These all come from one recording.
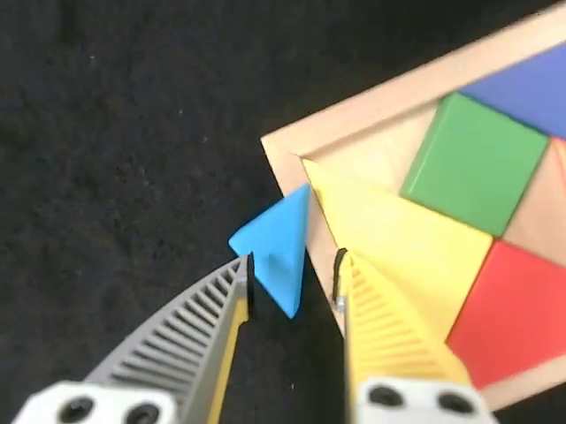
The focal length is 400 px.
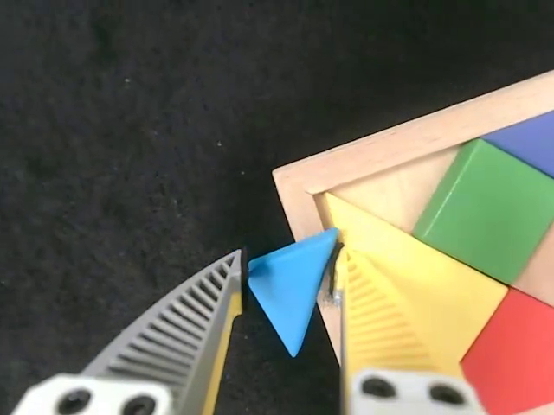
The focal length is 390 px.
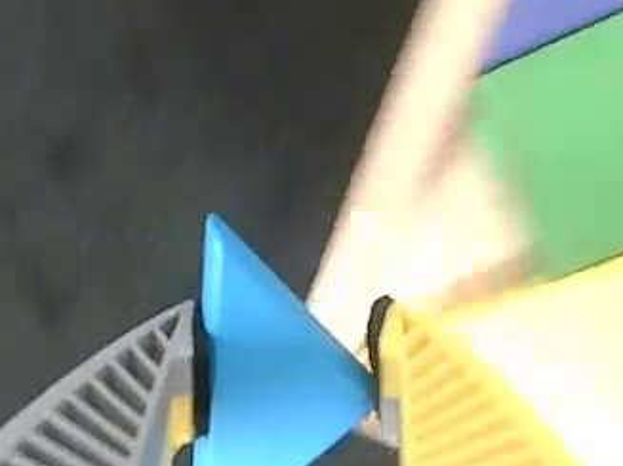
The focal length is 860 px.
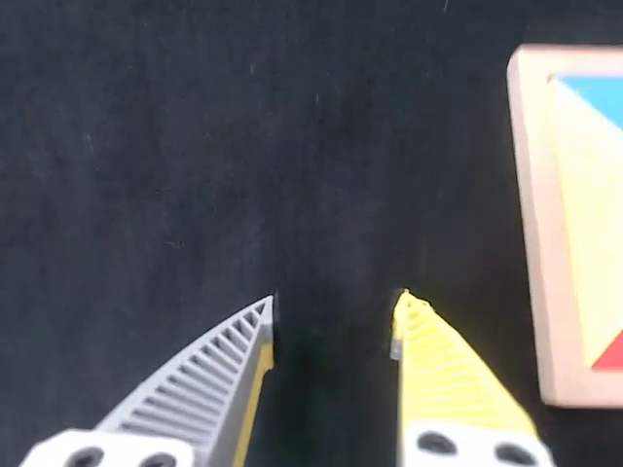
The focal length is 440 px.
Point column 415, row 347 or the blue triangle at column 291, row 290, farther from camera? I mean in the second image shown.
That's the blue triangle at column 291, row 290.
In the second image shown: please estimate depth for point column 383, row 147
I'd say 12.9 centimeters.
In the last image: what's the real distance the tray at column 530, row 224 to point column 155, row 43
The distance is about 14.5 centimeters.
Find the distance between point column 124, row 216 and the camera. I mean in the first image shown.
I'd say 13.6 centimeters.
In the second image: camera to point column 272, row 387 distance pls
That's 14.9 centimeters.
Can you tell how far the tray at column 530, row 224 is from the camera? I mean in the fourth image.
About 14.6 centimeters.
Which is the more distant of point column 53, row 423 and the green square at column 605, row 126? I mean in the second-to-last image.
The green square at column 605, row 126, by depth.
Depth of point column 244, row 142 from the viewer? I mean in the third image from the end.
12.9 centimeters.
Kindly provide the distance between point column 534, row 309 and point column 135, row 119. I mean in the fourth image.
The distance is about 14.8 centimeters.
